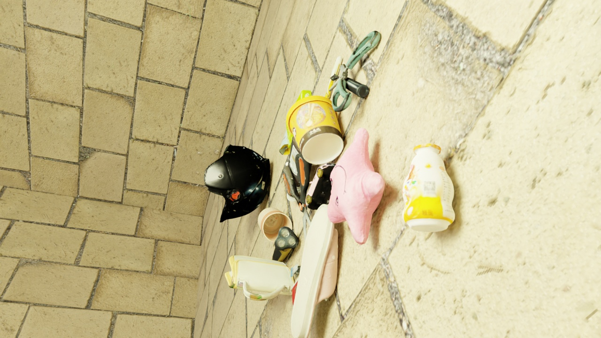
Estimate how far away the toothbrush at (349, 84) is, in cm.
94.8
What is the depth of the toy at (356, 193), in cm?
74.7
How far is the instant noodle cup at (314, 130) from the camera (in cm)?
95.2
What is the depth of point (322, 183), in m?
0.910
